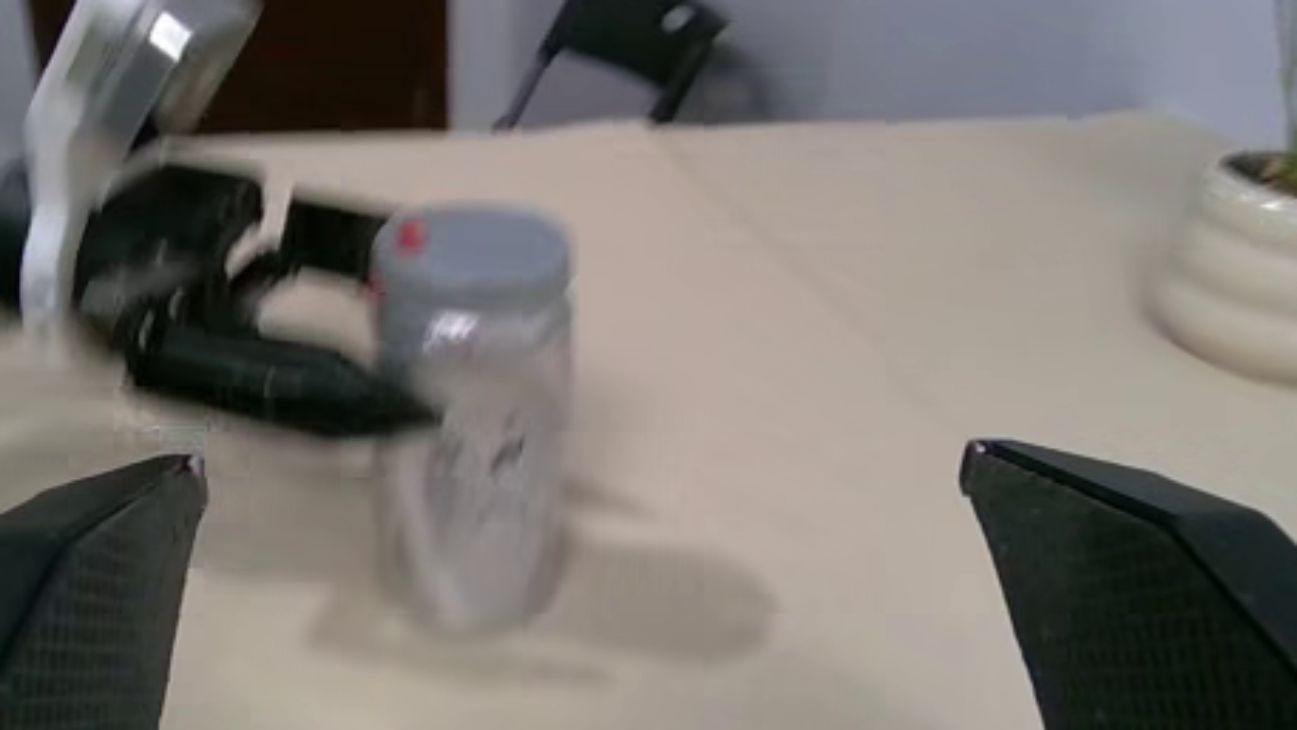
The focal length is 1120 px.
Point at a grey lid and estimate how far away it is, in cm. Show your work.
Position in the image: (455, 257)
Opposite edges: (373, 257), (571, 257)
Size in the image = 571 - 373 = 198 px
True size ≈ 4.9 cm
Distance from the camera = focal length * true size / size in the image = 1120 * 4.9 / 198 = 27.7 cm
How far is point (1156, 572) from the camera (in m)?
0.075
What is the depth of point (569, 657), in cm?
29.8
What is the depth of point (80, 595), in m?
0.074
